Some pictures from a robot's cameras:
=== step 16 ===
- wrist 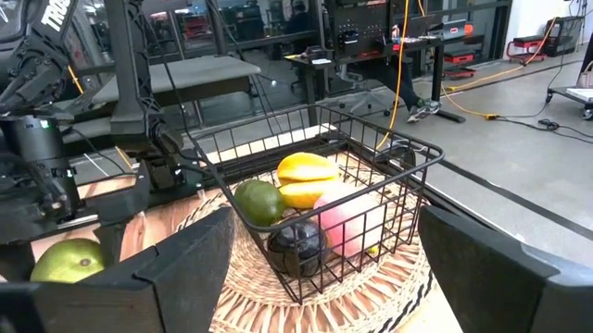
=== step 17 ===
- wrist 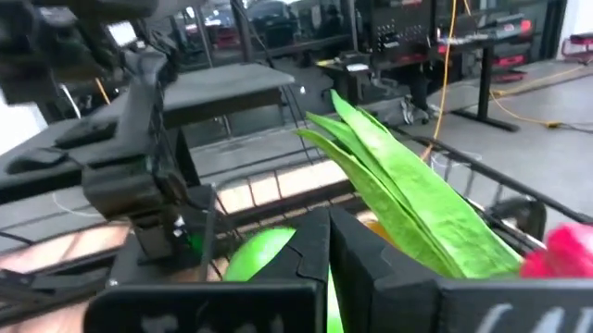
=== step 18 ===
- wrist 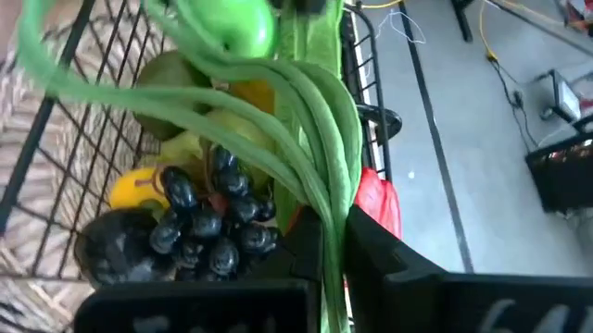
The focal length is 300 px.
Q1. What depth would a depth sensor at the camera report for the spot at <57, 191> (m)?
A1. 0.24

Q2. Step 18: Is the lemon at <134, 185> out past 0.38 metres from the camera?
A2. No.

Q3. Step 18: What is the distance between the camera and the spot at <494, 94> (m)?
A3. 2.46

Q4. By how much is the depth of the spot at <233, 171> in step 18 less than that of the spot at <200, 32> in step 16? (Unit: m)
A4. 3.10

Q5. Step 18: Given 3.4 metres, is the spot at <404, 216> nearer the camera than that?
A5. Yes.

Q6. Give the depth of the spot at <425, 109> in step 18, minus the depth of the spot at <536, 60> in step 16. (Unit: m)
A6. -2.31

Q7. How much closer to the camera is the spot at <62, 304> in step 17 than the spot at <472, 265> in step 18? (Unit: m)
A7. 1.34

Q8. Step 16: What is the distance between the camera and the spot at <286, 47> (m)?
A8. 3.51

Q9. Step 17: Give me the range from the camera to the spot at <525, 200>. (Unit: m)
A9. 0.34

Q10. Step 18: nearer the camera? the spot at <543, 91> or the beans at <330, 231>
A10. beans at <330, 231>

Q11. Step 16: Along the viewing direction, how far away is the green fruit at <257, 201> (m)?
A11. 0.39

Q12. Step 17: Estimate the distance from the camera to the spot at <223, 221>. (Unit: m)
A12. 0.42

